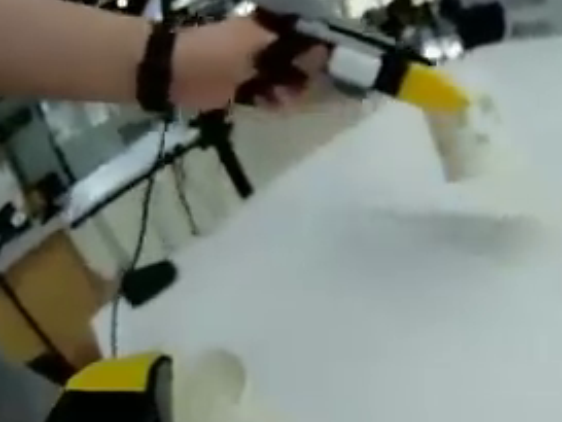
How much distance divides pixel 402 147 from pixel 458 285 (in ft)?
1.248

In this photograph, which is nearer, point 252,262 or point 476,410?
point 476,410

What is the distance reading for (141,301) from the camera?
605 millimetres

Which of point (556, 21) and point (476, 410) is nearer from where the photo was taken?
point (476, 410)

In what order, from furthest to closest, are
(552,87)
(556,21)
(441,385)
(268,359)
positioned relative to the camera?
(556,21)
(552,87)
(268,359)
(441,385)

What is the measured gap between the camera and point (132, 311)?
0.596m

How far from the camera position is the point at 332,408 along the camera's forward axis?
0.294 metres

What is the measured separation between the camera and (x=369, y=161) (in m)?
0.683

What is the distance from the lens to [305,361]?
0.355 metres

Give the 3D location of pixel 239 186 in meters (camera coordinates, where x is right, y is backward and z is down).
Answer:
(-0.088, -0.920, -0.050)

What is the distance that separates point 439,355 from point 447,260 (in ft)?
0.376

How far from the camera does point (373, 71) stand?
274mm

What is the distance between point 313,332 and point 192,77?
236mm

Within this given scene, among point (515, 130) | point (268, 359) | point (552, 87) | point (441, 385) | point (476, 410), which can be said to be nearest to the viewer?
point (476, 410)

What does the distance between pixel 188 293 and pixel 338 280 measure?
0.756 feet

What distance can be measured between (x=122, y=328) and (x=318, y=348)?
0.330m

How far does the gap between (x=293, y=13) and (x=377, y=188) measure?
333mm

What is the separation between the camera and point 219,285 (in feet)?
1.801

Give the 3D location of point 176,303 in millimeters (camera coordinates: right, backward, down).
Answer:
(-143, -560, 121)

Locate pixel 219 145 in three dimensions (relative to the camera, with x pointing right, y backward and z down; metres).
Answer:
(-0.128, -0.875, -0.129)

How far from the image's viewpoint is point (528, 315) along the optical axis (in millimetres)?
271

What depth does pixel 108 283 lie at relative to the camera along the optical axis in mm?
2074

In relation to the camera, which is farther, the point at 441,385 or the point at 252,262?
the point at 252,262
